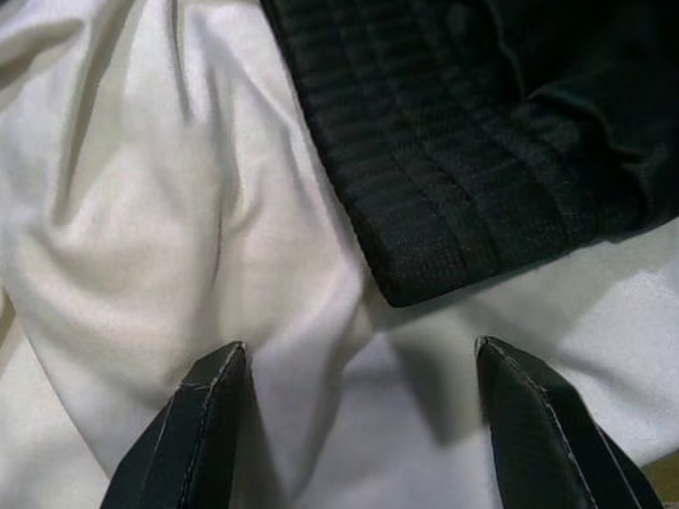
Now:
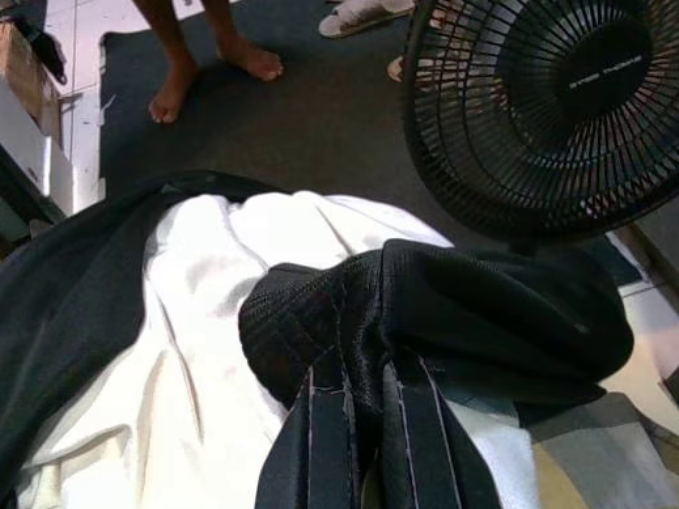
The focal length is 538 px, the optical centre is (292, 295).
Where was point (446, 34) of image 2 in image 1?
out of view
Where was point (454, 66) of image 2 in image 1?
out of view
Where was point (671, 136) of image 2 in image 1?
out of view
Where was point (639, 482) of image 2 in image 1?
out of view
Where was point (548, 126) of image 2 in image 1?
out of view
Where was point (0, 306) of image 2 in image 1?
out of view
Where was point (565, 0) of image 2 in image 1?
out of view
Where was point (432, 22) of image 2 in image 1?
out of view
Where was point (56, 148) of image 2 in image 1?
out of view
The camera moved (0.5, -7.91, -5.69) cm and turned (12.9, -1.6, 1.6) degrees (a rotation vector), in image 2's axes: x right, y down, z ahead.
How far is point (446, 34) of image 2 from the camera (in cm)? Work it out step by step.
Same point in image 1: out of view, so can't triangulate
Depth by eye ≈ 42.2 cm
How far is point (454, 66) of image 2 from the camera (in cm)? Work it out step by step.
Same point in image 1: out of view, so can't triangulate
Depth by eye ≈ 43.7 cm
